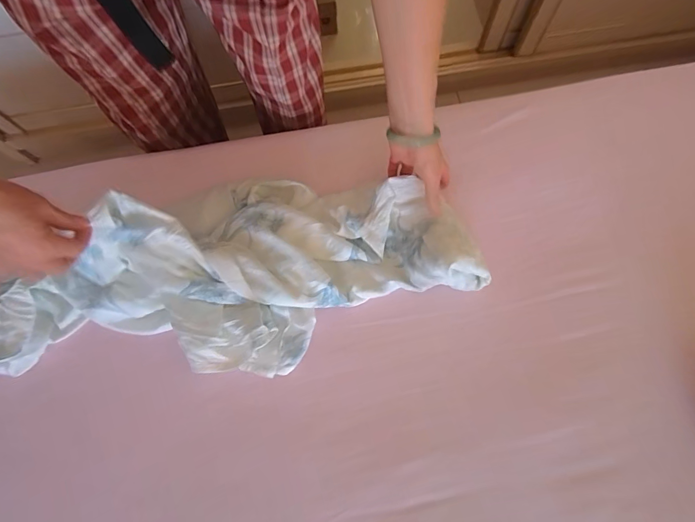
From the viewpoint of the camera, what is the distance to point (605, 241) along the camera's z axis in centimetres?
60.0

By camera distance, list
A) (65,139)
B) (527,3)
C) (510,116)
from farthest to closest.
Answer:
(65,139)
(527,3)
(510,116)

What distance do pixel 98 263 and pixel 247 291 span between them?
0.20 meters

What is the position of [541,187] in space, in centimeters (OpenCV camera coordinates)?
(34.7, -13.1, 66.1)

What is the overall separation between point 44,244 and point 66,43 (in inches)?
11.44

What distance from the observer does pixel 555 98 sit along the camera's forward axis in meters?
0.66

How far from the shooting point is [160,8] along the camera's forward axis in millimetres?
562

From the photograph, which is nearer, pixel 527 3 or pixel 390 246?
pixel 390 246

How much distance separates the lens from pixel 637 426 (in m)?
0.52

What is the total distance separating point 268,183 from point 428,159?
0.26 m

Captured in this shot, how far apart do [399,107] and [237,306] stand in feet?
1.11

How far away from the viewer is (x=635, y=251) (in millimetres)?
575

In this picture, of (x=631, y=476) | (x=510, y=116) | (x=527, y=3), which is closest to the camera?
(x=631, y=476)

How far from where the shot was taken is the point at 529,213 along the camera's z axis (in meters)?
0.67

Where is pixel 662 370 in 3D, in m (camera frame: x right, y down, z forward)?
(0.452, 0.157, 0.517)

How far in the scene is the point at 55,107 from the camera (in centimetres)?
110.0

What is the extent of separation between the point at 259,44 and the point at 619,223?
619 mm

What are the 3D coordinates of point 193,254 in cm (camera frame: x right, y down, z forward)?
(-20.6, -0.8, 51.5)

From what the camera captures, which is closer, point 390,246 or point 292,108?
point 390,246

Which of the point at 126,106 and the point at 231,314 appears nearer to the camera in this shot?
the point at 231,314

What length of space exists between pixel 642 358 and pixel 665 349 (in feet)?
0.10

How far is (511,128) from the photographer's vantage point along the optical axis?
2.256ft

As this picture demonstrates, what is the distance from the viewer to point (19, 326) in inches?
20.53
